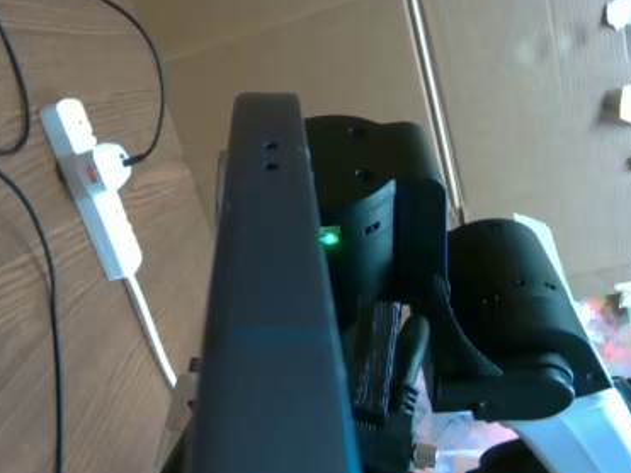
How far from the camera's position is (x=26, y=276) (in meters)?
0.479

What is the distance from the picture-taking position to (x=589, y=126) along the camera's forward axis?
936 mm

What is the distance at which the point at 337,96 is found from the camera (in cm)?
93.7

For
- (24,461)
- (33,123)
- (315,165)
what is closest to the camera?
(315,165)

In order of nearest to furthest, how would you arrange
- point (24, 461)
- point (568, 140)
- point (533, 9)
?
point (24, 461)
point (533, 9)
point (568, 140)

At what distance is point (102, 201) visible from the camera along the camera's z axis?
59.7 centimetres

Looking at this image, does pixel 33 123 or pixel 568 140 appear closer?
pixel 33 123

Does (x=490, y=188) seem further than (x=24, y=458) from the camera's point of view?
Yes

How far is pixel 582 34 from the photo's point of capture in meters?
0.890

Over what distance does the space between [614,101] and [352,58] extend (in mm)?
420

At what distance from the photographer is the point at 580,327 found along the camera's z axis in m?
0.234

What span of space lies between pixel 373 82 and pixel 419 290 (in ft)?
2.490

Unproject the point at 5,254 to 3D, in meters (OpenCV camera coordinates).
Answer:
(-0.271, 0.016, 0.458)

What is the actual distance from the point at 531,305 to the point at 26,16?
0.597 m

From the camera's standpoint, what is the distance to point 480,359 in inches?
8.88

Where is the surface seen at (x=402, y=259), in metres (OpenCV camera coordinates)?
(0.032, 0.009, 0.213)

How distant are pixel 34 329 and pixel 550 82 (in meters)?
0.831

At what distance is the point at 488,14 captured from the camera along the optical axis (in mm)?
886

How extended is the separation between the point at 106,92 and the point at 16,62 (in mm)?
193

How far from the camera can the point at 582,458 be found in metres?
0.311

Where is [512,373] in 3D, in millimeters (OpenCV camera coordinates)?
(77, 54, 225)

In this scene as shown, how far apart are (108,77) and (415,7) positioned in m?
0.488

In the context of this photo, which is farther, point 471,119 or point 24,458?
point 471,119
